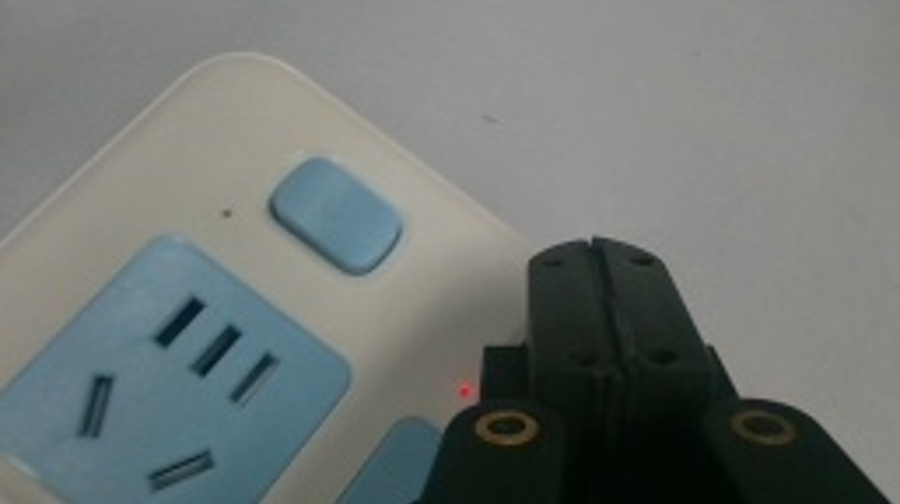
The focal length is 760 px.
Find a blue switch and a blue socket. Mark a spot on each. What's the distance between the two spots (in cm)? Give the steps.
Blue switch: at (337, 215), depth: about 11.2 cm
Blue socket: at (162, 404), depth: about 10.0 cm
Gap across the image: about 3.3 cm
Depth gap = 11.2 - 10.0 = 1.2 cm
Straight-line distance = sqrt(gap across the image^2 + depth gap^2) = sqrt(3.3^2 + 1.2^2) = 3.5 cm
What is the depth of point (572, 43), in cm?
16.6
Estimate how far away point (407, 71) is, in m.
0.15
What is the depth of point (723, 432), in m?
0.07
